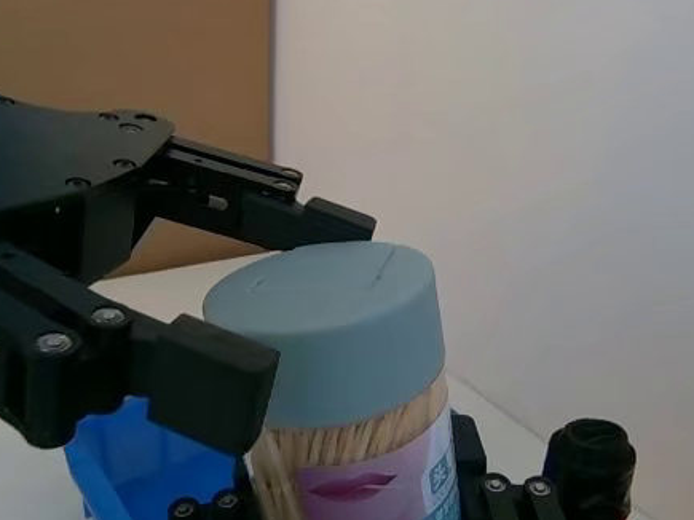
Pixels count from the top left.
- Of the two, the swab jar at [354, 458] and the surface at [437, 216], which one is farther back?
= surface at [437, 216]
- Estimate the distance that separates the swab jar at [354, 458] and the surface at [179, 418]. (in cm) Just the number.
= 3.3
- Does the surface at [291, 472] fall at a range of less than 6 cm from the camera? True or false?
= False
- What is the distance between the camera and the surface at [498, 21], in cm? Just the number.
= 52.0
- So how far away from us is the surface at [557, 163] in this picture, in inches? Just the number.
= 19.6
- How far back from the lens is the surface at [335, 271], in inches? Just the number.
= 5.1
